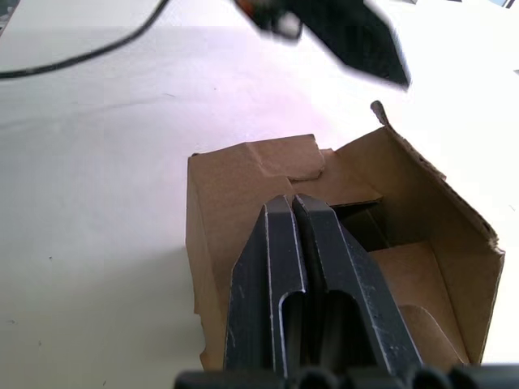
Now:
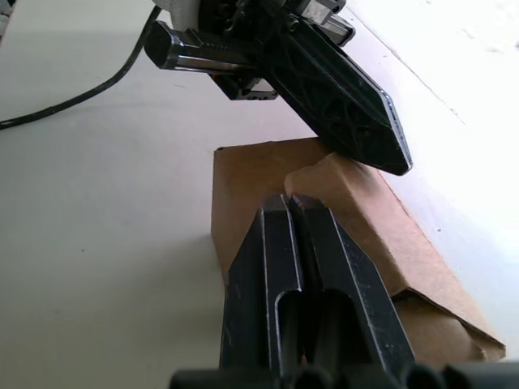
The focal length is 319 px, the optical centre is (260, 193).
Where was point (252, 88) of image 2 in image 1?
moved
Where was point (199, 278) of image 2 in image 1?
[170, 290]
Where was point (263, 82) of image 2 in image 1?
moved
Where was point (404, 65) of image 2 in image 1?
hidden
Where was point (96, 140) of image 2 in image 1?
[76, 143]
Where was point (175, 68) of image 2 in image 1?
moved
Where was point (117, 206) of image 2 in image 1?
[91, 211]
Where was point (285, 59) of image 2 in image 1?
moved
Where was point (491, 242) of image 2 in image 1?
hidden
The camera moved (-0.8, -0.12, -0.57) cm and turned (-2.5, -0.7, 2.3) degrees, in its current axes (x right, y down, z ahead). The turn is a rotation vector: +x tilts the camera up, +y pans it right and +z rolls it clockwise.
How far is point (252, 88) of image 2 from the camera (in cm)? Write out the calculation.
In image 1: it moved, so can't triangulate
Depth by eye ≈ 14.0 cm
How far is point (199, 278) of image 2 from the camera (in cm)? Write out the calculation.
In image 1: (170, 290)
Lens distortion: small
With the camera's turn undone = (170, 290) rotated by (2.5, 0.7, -2.3) degrees = (179, 278)
Shift in x = 179 − 199 = -20 px
Pixels from centre = 179 − 260 = -81 px
Depth = (focal length × move right − pixels from centre × move ahead) ÷ shift = (319 × (-0.8) − (-81) × (-0.57)) ÷ (-20) = (-255.2 − 46.17) ÷ (-20) = -301.37 ÷ (-20) = 15.1 cm
